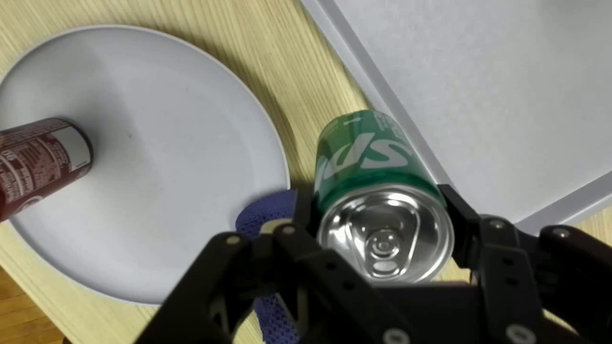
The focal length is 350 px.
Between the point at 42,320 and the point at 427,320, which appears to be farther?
the point at 42,320

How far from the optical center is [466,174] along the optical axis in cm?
31.4

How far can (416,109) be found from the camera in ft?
0.964

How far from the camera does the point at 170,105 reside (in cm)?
29.5

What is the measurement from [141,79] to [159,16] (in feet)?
0.171

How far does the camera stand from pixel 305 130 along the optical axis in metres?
0.305

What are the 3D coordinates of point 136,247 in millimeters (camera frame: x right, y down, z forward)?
(-171, 79, 346)

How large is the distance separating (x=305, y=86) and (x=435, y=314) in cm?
23.4

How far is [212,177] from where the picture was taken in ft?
1.045

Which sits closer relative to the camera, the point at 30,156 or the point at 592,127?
the point at 30,156

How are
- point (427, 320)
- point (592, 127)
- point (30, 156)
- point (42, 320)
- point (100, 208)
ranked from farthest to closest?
point (42, 320), point (100, 208), point (592, 127), point (30, 156), point (427, 320)

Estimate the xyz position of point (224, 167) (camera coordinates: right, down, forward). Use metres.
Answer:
(-0.076, 0.000, 0.315)

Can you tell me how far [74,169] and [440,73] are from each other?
0.308m

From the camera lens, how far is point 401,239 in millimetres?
139

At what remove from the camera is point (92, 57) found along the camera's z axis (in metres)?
0.279

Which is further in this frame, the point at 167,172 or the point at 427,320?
the point at 167,172

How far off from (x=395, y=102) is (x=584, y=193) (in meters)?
0.194

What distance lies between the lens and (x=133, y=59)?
279 millimetres

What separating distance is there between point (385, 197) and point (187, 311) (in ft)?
0.265

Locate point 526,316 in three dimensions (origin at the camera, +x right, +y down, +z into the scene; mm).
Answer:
(46, 31, 74)

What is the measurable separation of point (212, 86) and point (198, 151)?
6.0cm

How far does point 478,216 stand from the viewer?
132 mm

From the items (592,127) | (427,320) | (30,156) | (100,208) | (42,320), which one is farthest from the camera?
(42,320)
